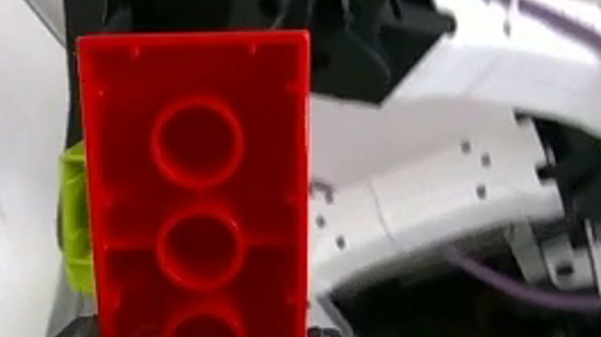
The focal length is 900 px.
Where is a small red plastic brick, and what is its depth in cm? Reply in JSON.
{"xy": [196, 144], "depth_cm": 12.3}
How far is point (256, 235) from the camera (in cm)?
13.0
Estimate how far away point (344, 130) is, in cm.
94.0
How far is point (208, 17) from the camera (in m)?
0.30
